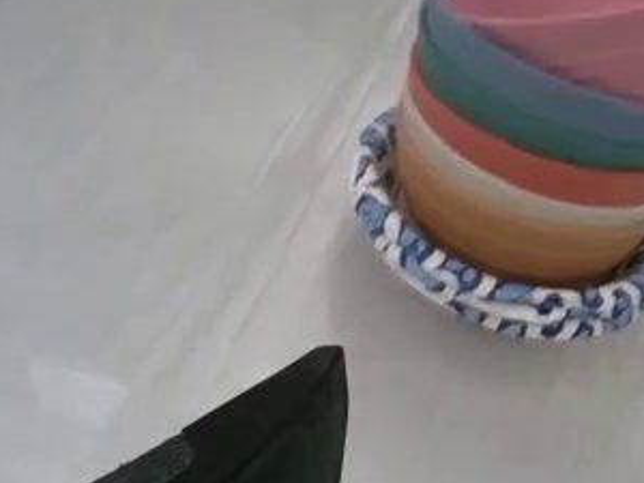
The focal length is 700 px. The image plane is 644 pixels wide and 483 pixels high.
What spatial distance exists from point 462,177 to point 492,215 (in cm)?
2.2

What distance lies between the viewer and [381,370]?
34.8 cm

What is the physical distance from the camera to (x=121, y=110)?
47.6cm

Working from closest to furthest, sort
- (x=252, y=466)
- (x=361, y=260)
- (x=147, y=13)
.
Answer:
(x=252, y=466) → (x=361, y=260) → (x=147, y=13)

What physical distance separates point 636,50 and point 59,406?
275mm

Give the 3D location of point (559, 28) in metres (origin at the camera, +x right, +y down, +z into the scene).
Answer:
(0.087, -0.079, 0.247)

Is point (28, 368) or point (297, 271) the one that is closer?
point (28, 368)

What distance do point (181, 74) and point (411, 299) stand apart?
24.9cm

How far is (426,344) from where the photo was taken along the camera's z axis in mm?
363

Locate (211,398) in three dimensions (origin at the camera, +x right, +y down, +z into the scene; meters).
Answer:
(-0.048, 0.071, 0.324)

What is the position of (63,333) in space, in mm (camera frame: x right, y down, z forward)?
(-116, 43, 342)

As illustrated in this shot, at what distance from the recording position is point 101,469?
0.293 metres

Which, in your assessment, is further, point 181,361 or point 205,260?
point 205,260

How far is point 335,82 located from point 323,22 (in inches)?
3.70

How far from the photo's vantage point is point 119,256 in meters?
0.382

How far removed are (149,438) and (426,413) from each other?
4.88 inches

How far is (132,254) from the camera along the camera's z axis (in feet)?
1.262

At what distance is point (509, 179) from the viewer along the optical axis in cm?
29.1

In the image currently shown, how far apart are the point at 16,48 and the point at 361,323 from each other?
1.036 feet

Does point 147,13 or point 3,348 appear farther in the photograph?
point 147,13

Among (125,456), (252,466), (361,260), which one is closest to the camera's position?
(252,466)

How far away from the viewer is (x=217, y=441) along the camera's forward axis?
0.076 m

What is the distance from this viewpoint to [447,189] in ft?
1.037
